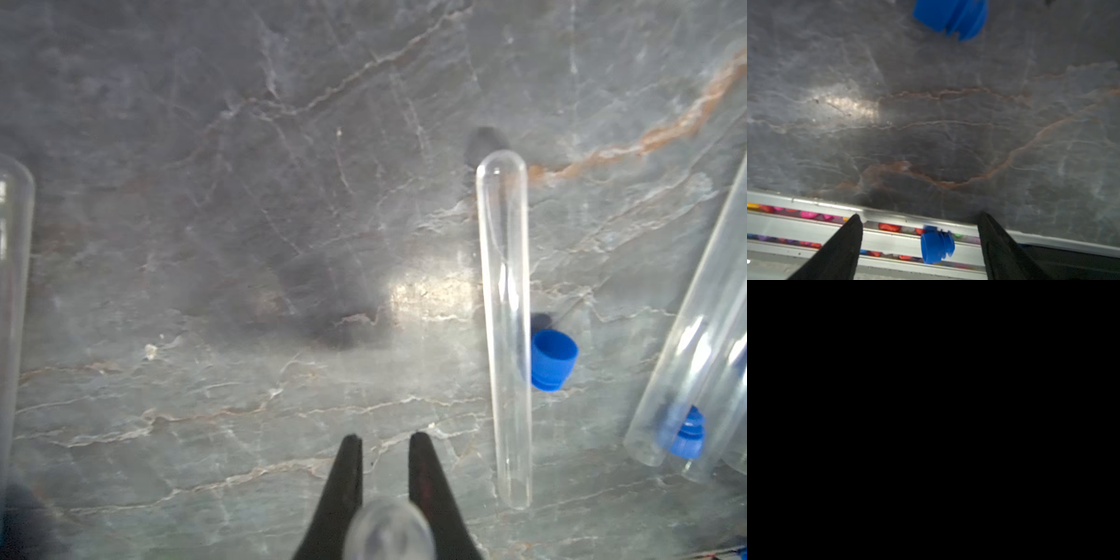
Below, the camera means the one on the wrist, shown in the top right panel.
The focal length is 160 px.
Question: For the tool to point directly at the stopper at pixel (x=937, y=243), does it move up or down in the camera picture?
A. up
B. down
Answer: B.

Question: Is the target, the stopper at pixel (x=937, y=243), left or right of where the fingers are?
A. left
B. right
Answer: B.

